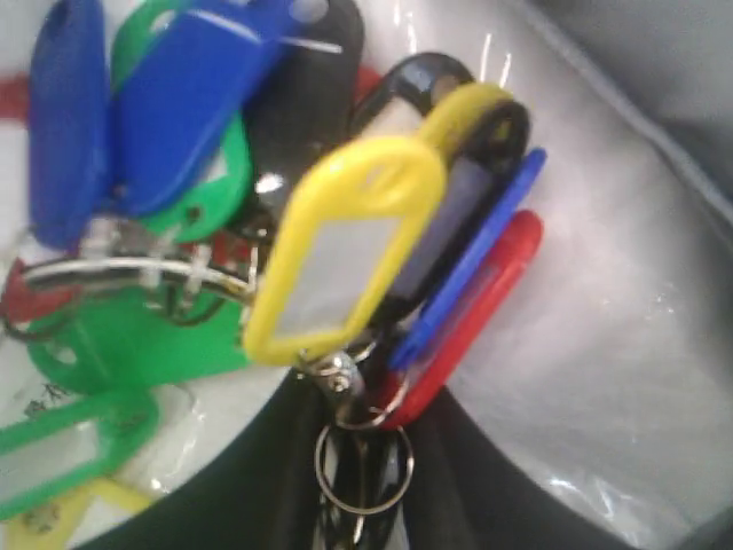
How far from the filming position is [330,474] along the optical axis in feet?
0.330

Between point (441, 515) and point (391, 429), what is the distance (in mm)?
32

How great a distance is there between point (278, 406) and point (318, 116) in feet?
0.165

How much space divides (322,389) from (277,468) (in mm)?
22

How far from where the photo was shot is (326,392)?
0.096 metres

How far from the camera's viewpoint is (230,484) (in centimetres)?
7.2

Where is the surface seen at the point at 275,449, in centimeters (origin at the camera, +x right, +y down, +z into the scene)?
(-1.3, 2.8, 8.1)

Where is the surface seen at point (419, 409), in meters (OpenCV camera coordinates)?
(0.009, 0.027, 0.095)

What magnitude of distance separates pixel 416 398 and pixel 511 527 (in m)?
0.033

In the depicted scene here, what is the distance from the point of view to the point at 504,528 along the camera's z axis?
63mm

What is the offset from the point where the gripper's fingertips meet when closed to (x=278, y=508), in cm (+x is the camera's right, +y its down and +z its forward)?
(-1.0, -0.2, -5.3)

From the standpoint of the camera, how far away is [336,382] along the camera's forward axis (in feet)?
0.311

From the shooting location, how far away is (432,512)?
2.88 inches

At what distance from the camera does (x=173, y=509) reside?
0.065 metres

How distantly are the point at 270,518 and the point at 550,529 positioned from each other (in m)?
0.031

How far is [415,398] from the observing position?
0.096 metres

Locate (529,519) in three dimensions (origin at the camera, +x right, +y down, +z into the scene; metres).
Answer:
(0.019, 0.031, 0.066)

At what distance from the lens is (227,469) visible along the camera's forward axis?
0.076 m

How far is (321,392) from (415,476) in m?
0.020
